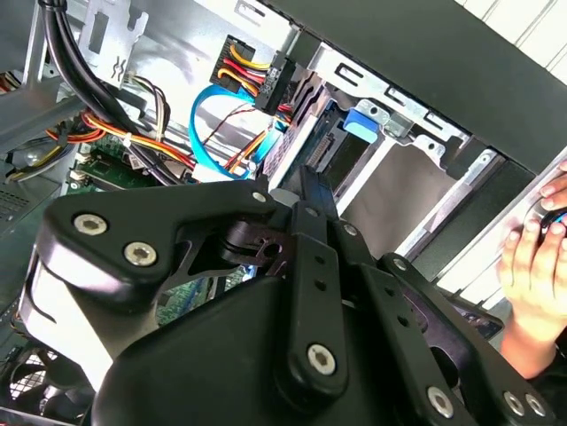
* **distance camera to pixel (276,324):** 3.0 in
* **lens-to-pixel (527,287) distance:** 14.9 in
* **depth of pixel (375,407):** 2.7 in
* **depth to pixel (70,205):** 2.9 in
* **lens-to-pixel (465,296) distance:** 17.4 in
